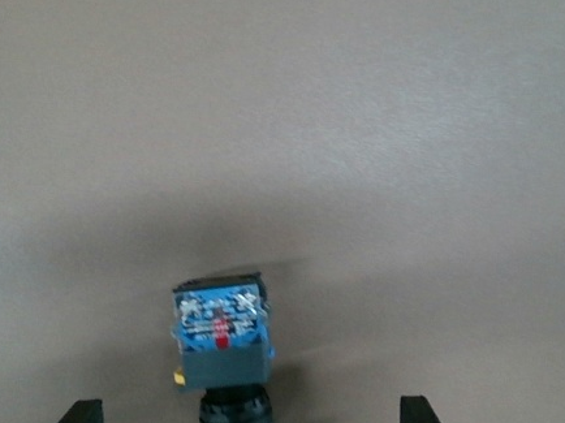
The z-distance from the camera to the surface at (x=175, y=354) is 21.9 cm.
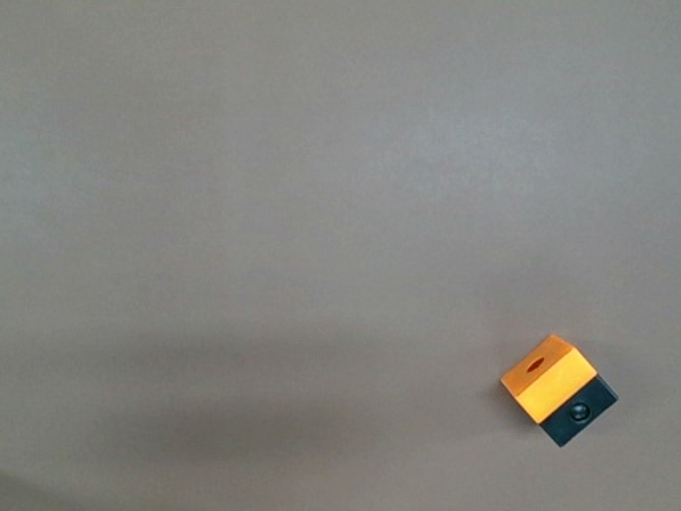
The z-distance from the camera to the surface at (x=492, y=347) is 62.3 cm.
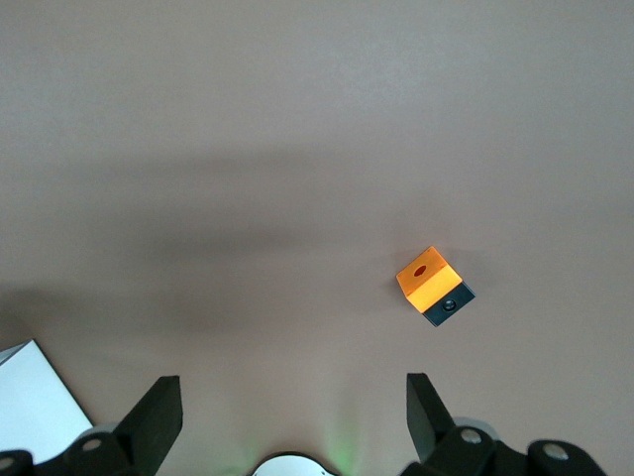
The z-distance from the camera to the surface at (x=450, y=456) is 9.6 cm.
